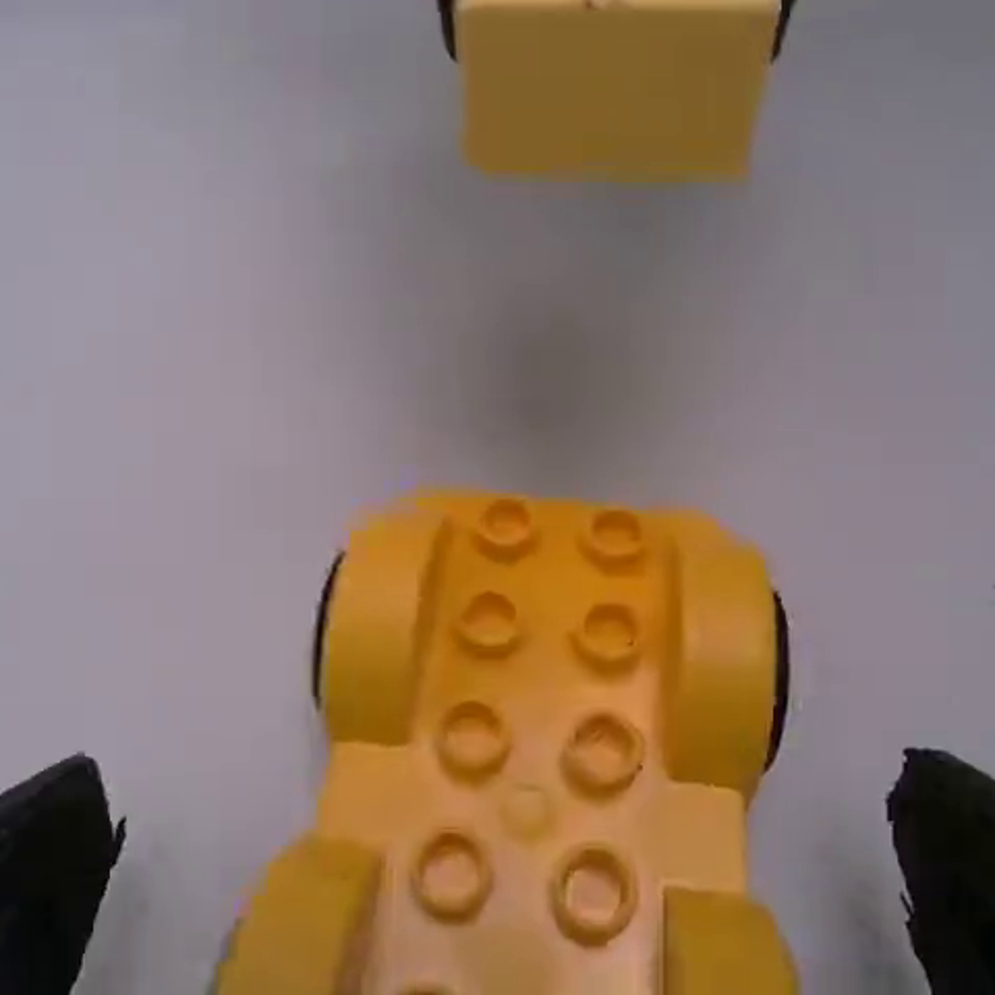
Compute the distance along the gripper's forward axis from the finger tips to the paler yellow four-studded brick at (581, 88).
1.2 inches
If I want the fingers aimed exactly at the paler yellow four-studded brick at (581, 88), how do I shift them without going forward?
right: 0.3 inches; up: 2.9 inches
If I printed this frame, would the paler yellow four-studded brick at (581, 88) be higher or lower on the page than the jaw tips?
higher
